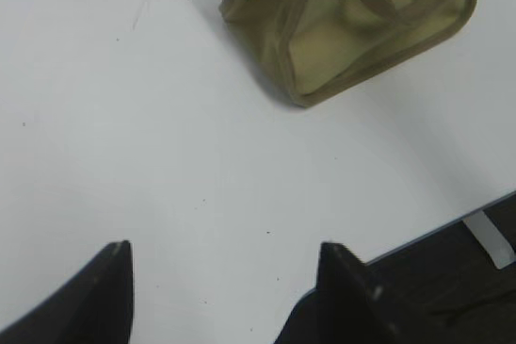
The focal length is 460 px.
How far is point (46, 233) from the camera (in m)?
0.37
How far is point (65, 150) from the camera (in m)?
0.41
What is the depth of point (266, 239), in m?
0.36
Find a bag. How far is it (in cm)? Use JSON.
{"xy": [356, 17], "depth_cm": 39.3}
